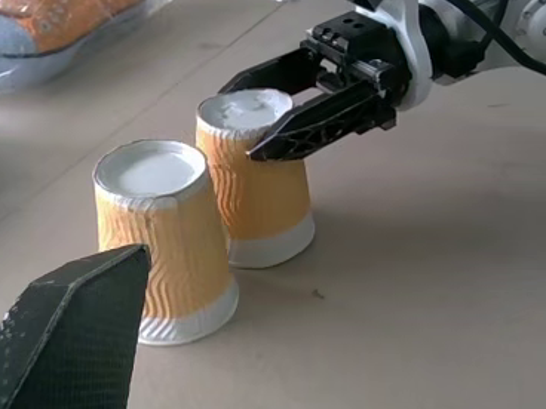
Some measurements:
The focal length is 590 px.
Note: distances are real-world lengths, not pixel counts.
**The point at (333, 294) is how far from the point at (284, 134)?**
3.6 inches.

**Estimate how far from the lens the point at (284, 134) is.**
11.6 inches.

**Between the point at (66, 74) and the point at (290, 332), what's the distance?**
14.9 inches.

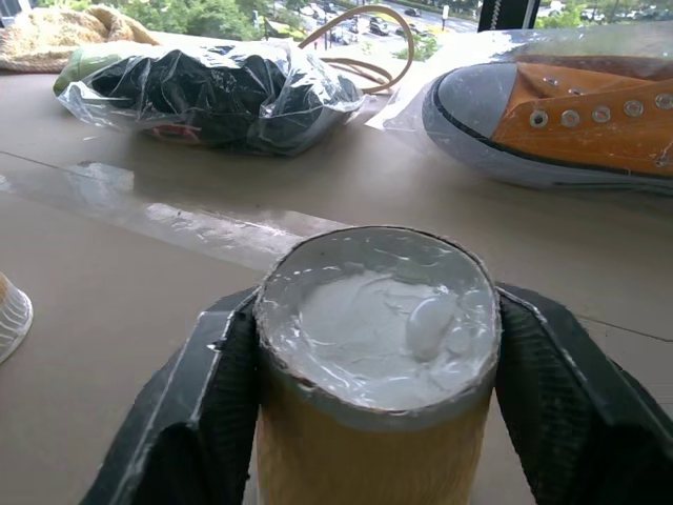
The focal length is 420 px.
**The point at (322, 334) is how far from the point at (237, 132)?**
10.1 inches.

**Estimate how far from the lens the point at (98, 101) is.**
11.7 inches.

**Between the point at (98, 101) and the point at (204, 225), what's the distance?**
5.8 inches.

